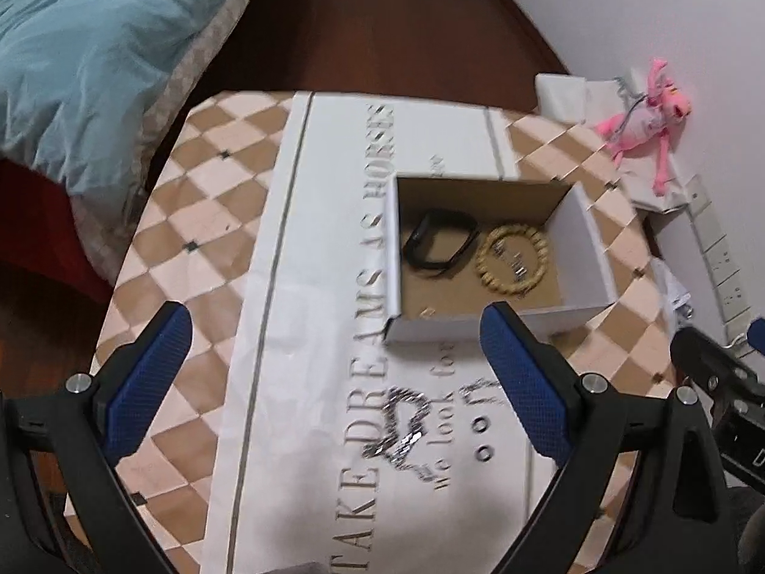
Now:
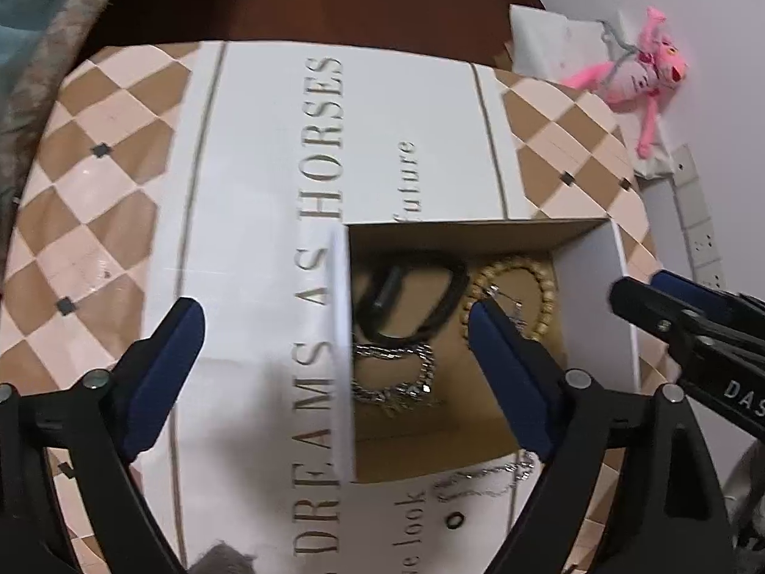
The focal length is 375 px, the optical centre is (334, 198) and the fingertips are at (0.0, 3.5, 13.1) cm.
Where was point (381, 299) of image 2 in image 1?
[418, 233]
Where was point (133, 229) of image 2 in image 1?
[248, 202]
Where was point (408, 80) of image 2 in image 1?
[438, 118]
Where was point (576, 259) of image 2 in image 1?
[560, 223]
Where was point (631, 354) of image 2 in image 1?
[604, 284]
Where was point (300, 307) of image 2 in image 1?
[364, 250]
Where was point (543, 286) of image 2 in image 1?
[537, 246]
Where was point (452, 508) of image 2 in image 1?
[478, 412]
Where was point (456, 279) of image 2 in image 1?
[472, 235]
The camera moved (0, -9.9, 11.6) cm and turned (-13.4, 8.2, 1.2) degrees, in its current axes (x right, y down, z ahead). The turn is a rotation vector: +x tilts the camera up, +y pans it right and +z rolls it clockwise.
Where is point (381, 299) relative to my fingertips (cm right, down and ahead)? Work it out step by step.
In image 1: (418, 233)
Lens distortion: small
Without the rotation = (418, 233) rotated by (13.4, -8.2, -1.2) degrees = (363, 144)
Parallax in y = 144 - 299 = -155 px
Pixels from centre = 144 - 198 = -54 px
Depth = (focal length * move down - pixels from centre * move ahead) / parallax = (375 * (-9.9) - (-54) * 11.6) / (-155) = (-3712.5 - (-626.4)) / (-155) = -3086.1 / (-155) = 19.9 cm
Right of the camera ~ 2.6 cm
Down from the camera ~ 5.6 cm
From the fingertips = (right, down, depth) - fingertips = (2.6, 5.6, 19.9) - (0.0, 3.5, 13.1) = (2.6, 2.1, 6.8) cm
Between the fingers? no
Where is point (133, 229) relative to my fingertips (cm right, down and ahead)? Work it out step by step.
In image 1: (248, 202)
Lens distortion: large, but it has little effect on this depth
Without the rotation = (248, 202) rotated by (13.4, -8.2, -1.2) degrees = (185, 113)
Parallax in y = 113 - 229 = -116 px
Pixels from centre = 113 - 198 = -85 px
Depth = (focal length * move down - pixels from centre * move ahead) / parallax = (375 * (-9.9) - (-85) * 11.6) / (-116) = (-3712.5 - (-986)) / (-116) = -2726.5 / (-116) = 23.5 cm
Right of the camera ~ -14.1 cm
Down from the camera ~ 2.2 cm
From the fingertips = (right, down, depth) - fingertips = (-14.1, 2.2, 23.5) - (0.0, 3.5, 13.1) = (-14.1, -1.3, 10.4) cm
Between the fingers? no
